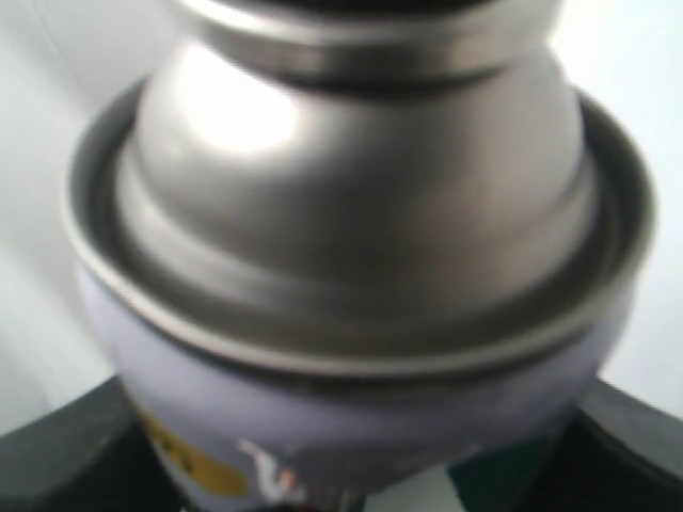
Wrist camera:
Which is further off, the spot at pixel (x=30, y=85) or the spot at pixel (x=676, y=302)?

the spot at pixel (x=30, y=85)

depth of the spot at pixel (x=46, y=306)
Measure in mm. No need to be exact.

approx. 720mm

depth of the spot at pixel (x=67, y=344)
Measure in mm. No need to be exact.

approx. 753mm

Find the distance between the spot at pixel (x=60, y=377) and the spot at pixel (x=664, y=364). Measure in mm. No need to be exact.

approx. 810mm

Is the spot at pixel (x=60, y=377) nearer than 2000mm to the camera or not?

yes

